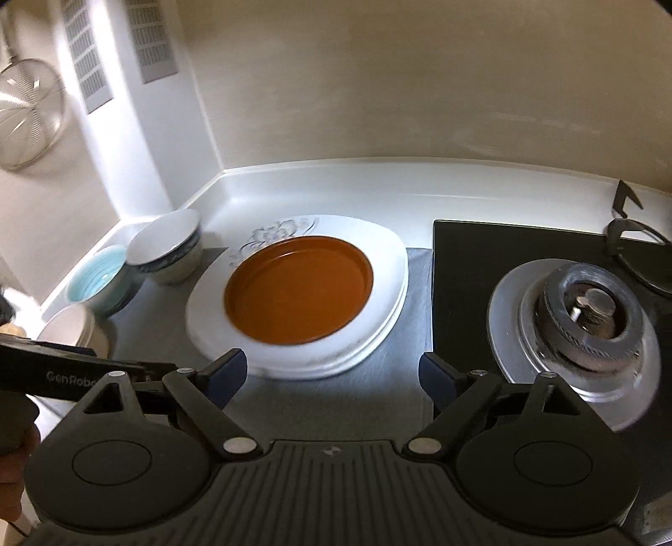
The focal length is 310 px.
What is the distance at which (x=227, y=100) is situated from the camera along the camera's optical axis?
423mm

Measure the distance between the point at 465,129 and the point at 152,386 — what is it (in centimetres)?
44.7

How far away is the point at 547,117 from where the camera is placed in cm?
31.9

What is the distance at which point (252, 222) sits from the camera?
1.523ft

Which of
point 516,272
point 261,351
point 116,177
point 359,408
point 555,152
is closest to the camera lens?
point 359,408

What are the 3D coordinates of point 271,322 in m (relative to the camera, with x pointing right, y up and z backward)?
(-0.060, -0.040, -0.279)

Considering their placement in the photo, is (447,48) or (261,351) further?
(447,48)

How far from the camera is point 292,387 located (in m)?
0.241

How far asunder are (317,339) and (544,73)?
1.419 feet

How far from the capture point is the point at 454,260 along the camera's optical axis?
0.325 metres

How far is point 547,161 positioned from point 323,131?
1.118 feet

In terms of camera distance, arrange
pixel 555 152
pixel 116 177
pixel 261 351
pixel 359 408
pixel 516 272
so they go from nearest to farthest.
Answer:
pixel 359 408 < pixel 261 351 < pixel 516 272 < pixel 555 152 < pixel 116 177

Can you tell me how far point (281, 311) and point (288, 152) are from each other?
0.296 meters

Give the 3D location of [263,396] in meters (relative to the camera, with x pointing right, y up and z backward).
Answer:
(-0.060, -0.096, -0.239)

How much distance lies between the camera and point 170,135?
38.7 cm

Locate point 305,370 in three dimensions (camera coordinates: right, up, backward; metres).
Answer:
(-0.023, -0.067, -0.221)

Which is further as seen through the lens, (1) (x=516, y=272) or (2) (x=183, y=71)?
(2) (x=183, y=71)

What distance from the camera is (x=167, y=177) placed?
0.398 meters

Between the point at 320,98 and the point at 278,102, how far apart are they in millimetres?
67

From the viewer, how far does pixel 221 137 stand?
1.553ft

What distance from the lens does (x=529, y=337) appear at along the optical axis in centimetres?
22.6

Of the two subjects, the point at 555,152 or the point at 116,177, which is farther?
the point at 116,177

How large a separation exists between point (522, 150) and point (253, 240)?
390mm
